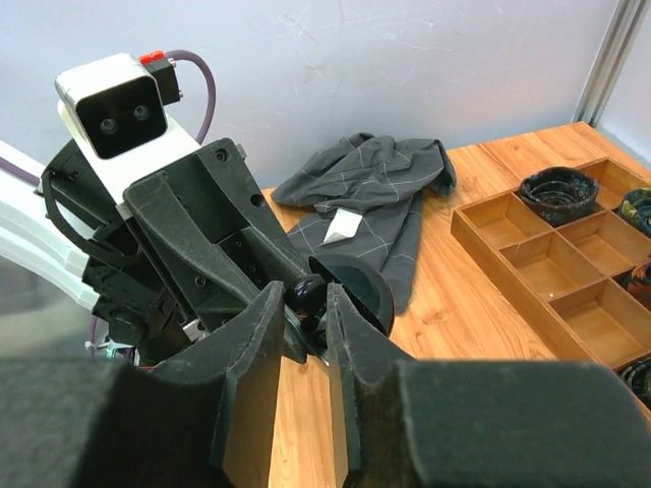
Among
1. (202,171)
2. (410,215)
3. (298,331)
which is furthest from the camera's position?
(410,215)

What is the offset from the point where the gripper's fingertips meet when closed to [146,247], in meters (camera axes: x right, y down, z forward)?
(-0.092, -0.016, 0.072)

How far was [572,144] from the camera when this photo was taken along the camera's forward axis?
0.689 m

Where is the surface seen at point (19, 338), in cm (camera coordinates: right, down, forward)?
(-41.4, 13.2, 53.6)

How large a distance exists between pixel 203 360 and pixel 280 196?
57.4 centimetres

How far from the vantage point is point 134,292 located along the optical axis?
1.129ft

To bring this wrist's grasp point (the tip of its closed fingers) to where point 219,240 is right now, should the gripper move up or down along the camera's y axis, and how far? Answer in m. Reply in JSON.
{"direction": "up", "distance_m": 0.020}

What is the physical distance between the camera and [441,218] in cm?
60.1

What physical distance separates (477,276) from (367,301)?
41.6cm

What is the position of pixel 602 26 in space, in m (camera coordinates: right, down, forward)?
(0.457, -0.350, 0.639)

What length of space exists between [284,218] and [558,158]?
18.73 inches

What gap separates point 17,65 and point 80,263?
37.8cm

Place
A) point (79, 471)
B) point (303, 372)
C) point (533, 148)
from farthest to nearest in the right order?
point (533, 148)
point (303, 372)
point (79, 471)

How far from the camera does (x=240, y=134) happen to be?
0.656 meters

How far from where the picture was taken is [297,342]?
17.1 cm

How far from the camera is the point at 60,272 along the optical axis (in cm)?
36.2

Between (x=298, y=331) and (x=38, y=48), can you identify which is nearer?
(x=298, y=331)

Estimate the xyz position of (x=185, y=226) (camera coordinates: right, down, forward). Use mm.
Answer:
(-69, -8, 199)

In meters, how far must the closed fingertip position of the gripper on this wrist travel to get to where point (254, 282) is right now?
0.068

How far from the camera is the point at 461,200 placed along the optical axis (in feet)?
2.046

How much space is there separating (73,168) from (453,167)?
1.712 ft

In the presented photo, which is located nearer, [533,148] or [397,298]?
[397,298]

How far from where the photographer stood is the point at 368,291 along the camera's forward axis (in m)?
0.154

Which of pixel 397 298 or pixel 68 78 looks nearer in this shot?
pixel 68 78

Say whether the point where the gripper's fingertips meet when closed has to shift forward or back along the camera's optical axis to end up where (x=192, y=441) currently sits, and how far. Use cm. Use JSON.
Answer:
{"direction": "back", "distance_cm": 9.3}

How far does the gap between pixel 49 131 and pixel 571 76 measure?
86.9cm

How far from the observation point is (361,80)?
2.070 ft
